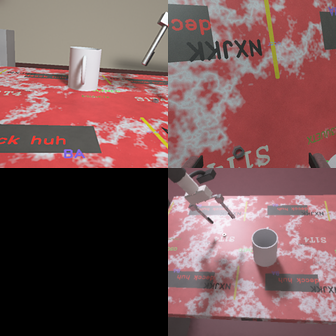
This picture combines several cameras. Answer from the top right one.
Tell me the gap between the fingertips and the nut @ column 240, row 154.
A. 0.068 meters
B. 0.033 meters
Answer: A. 0.068 meters
